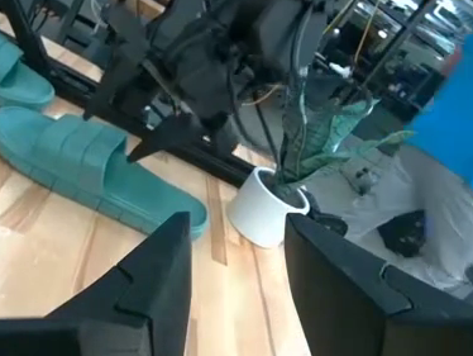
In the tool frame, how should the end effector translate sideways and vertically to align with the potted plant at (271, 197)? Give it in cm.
It's 7.1 centimeters to the right and 18.7 centimeters down in the gripper's frame.
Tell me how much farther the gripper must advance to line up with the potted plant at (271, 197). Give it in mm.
About 400 millimeters, forward only.
